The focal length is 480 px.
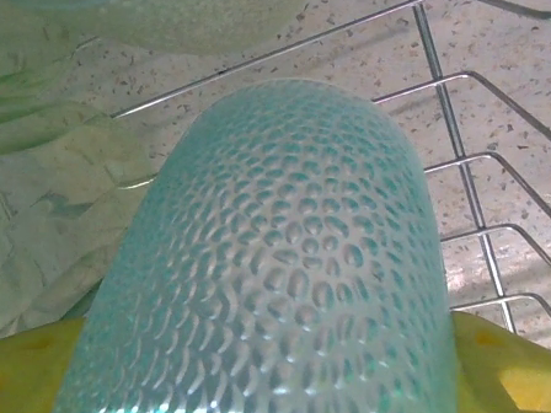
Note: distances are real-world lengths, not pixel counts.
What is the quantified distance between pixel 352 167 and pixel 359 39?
13.6cm

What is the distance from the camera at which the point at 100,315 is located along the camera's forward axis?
7.1 cm

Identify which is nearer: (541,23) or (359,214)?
(359,214)

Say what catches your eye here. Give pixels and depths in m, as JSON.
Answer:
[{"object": "dimpled teal cup", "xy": [271, 272], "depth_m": 0.065}]

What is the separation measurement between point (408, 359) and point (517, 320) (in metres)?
0.192

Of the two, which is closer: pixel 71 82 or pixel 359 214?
pixel 359 214

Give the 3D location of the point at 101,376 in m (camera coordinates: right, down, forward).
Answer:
(-0.023, 0.022, 0.063)

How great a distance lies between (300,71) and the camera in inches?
7.97

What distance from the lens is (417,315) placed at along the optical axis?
0.070m

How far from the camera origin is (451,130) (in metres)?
0.206

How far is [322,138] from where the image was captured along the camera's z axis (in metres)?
0.081

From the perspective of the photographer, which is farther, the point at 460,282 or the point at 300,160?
the point at 460,282

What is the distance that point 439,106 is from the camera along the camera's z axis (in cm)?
20.3

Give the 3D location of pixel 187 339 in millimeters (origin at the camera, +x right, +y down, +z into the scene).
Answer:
(-11, 17, 61)

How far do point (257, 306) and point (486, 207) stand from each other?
18.0cm

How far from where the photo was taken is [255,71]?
20.4cm

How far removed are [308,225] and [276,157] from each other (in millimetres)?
14

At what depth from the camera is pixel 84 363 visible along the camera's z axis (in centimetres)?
6.6
